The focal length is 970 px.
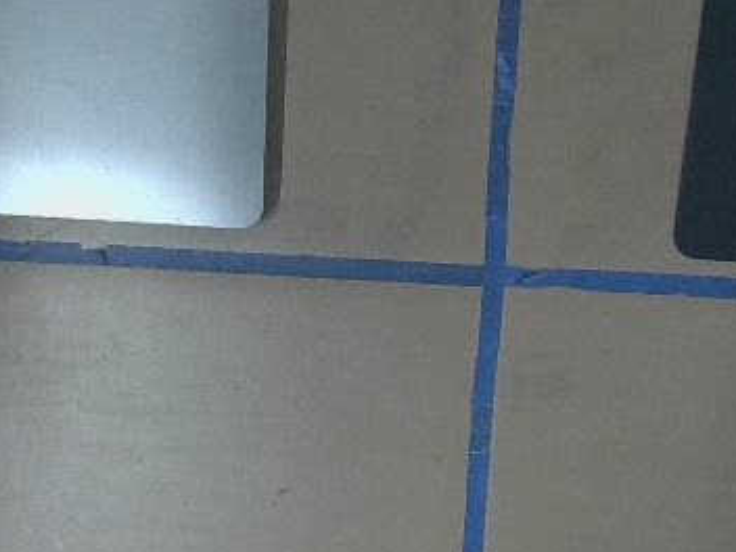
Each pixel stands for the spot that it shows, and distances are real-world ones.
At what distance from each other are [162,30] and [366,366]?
17.5 cm

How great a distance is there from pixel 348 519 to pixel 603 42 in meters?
0.25

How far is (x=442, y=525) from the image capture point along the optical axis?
46.2cm

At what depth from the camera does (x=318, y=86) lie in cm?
44.0

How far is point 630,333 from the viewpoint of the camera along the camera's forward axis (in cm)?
44.6

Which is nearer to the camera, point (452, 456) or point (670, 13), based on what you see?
point (670, 13)

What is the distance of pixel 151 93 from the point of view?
1.438 ft

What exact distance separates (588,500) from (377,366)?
0.399 feet

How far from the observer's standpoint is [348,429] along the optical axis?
1.505ft

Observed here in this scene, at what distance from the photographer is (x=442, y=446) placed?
0.46 m

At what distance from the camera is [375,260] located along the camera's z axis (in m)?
0.45

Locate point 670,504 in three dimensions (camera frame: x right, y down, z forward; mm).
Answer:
(146, 111, 455)

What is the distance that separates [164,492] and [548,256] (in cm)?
21.6

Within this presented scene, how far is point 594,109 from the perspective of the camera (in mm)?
434

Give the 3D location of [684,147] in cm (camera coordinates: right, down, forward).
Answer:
(14.2, -5.8, 43.3)

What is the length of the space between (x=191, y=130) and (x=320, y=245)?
0.250 feet

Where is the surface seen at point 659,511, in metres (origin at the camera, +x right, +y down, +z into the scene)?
(0.141, 0.114, 0.456)

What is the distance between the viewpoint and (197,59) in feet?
1.43

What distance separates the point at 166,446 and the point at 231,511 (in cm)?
4.4
